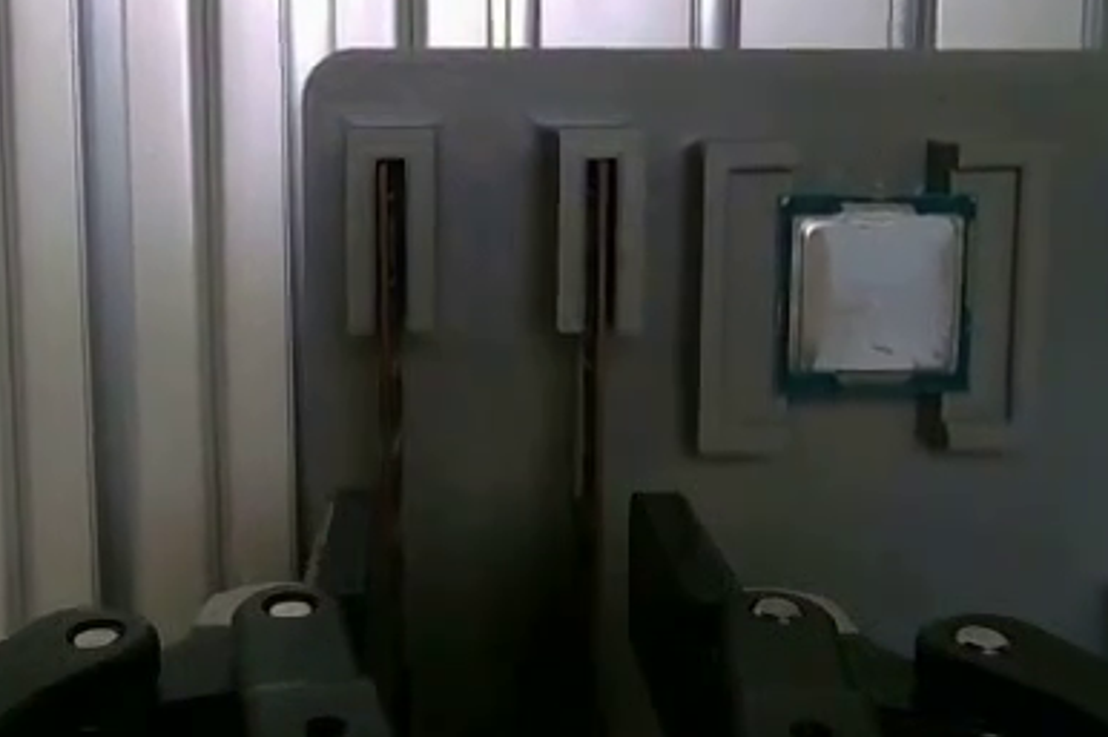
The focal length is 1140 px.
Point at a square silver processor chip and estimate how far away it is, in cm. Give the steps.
Location: (876, 268)
Edge pixels: (874, 377), (878, 205)
Span in pixels = √((878 − 874)² + (377 − 205)²) = 172 px
Physical span ≈ 3.2 cm
Depth = focal length × physical span / span in pixels = 1140 × 3.2 / 172 = 21.2 cm
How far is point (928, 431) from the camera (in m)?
0.220
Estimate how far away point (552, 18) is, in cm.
21.8
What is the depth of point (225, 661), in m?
0.112
